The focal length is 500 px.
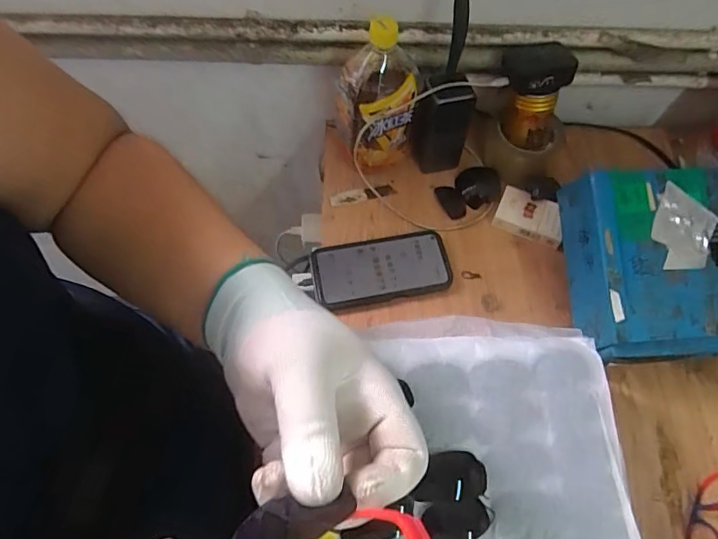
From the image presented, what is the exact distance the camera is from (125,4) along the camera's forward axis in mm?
595

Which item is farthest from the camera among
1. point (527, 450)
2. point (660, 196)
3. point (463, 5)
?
point (463, 5)

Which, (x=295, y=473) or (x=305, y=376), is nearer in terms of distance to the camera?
(x=295, y=473)

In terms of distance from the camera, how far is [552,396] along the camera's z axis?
0.418m

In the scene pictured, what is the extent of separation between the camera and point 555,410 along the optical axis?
1.351ft

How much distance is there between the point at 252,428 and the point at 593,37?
0.617 m

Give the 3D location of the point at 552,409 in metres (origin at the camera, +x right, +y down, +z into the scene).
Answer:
(0.164, 0.119, 0.413)

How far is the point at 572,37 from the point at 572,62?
0.068m

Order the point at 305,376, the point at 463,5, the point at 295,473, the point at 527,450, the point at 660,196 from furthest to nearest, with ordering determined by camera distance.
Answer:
the point at 463,5, the point at 660,196, the point at 527,450, the point at 305,376, the point at 295,473

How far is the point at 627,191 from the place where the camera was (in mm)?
499

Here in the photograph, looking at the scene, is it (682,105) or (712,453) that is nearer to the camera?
(712,453)

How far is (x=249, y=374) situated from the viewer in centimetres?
23.7

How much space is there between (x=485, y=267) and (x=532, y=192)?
116mm

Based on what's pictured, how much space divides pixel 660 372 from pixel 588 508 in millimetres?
251

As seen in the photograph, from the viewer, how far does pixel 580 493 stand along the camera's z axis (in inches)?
14.92

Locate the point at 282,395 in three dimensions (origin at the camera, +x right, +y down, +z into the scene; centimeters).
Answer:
(-3.3, 5.5, 21.7)

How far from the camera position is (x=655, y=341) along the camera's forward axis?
1.572 feet

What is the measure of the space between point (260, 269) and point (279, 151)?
0.573m

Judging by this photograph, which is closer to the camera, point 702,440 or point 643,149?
point 702,440

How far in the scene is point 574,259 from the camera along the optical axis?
0.538m

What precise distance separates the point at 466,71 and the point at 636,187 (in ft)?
0.906

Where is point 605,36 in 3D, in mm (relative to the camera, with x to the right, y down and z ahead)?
(311, -293, 609)

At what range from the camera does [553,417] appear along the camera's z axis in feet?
1.346
